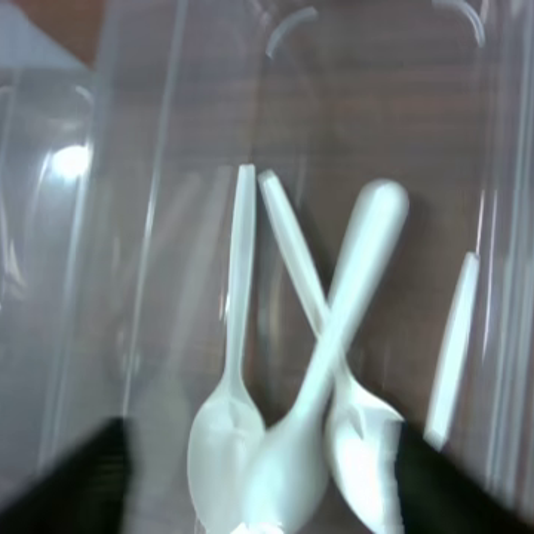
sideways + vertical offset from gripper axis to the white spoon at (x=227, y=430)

left 16 mm / down 87 mm

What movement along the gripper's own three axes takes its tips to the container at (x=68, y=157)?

left 116 mm / up 11 mm / forward 214 mm

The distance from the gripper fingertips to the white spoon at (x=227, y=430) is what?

130 mm

